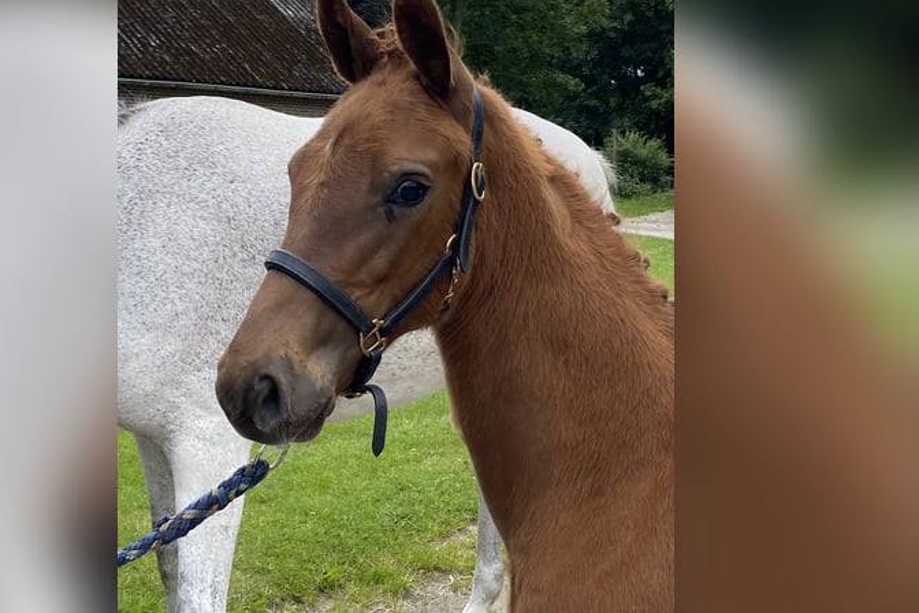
Prompt: Is the braided lead rope at x=200, y=508 small enough across to fit a 3.4 cm opening?
1. Yes
2. No
Response: 1. Yes

Prompt: Please tell me the depth of the braided lead rope at x=200, y=508 as seen from the camera.
1. 221 cm
2. 106 cm
3. 73 cm
4. 153 cm
Response: 2. 106 cm

